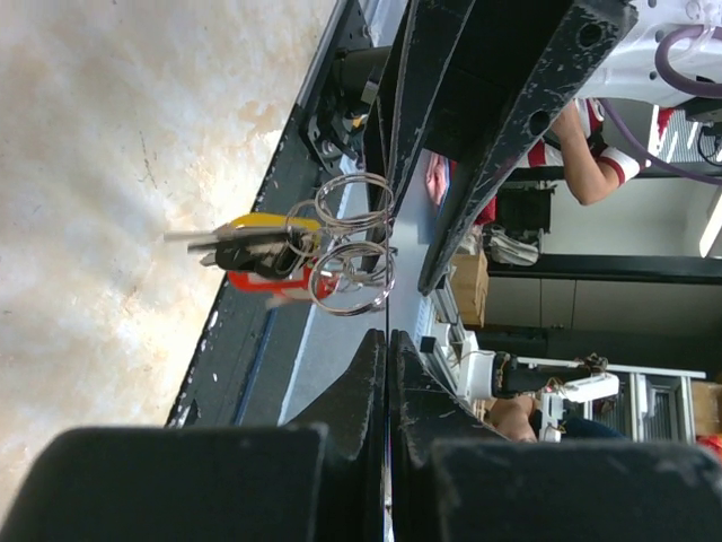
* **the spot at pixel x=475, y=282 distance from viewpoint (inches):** 128.4
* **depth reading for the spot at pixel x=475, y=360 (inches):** 41.9
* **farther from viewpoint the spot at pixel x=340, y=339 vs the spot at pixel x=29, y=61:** spot at pixel x=340, y=339
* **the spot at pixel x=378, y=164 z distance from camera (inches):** 9.1
